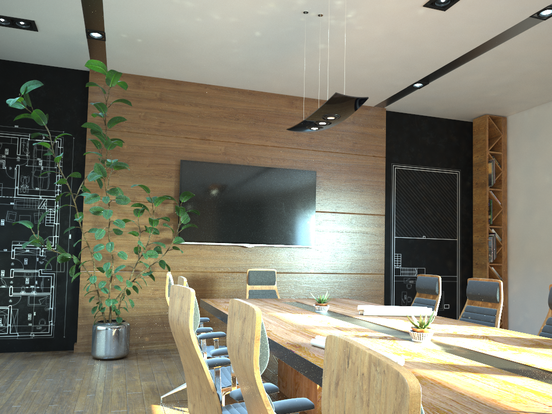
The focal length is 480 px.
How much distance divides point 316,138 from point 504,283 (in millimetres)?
3907

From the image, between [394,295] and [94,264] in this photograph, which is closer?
[94,264]

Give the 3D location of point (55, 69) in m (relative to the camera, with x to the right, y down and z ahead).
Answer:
(-2.90, -2.11, 6.30)

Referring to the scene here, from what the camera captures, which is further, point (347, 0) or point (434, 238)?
point (434, 238)

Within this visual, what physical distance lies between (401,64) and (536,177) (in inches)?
123

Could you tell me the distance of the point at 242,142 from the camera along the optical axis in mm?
6943

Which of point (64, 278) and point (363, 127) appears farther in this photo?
point (363, 127)

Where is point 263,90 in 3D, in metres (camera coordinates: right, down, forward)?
(-0.19, -2.04, 7.02)

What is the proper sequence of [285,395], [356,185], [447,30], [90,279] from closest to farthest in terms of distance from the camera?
1. [285,395]
2. [447,30]
3. [90,279]
4. [356,185]

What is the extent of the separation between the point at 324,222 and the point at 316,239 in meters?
0.29

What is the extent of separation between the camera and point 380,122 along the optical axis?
7.68 m

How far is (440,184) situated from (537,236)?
66.7 inches

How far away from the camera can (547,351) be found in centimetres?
260

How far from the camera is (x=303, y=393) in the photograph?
4.00 metres

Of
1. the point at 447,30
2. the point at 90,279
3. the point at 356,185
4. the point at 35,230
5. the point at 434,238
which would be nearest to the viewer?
the point at 447,30

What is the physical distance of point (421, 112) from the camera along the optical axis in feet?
26.0

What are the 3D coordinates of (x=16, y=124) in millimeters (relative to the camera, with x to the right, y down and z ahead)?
(-3323, -1345, 6126)

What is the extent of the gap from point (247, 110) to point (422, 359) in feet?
17.6

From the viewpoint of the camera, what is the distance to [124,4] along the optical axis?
4.68m

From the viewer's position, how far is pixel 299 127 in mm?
4675

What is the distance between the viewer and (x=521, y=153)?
772 cm

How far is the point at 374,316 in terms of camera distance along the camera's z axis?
399 cm

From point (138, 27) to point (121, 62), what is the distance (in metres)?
1.07
